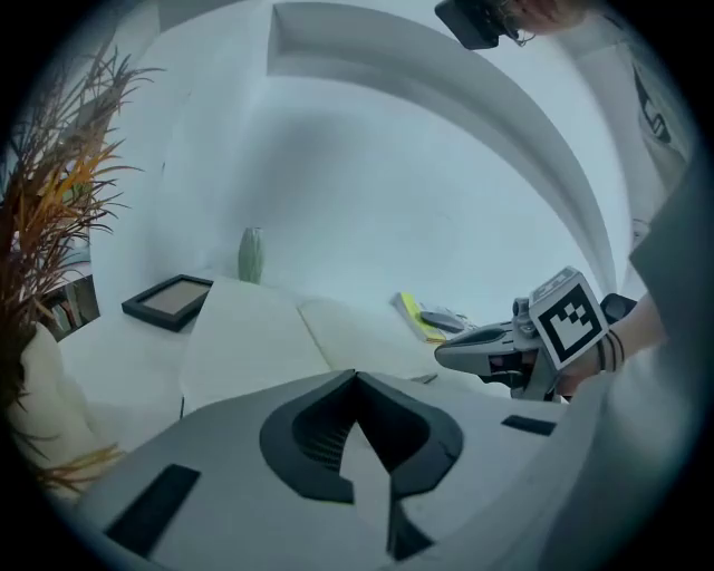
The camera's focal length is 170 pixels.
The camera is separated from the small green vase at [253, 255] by 31 centimetres.
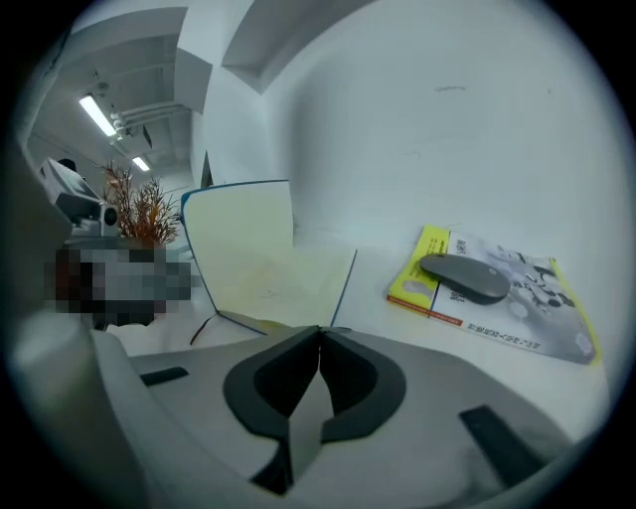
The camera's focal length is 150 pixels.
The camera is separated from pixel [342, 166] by 32 centimetres.
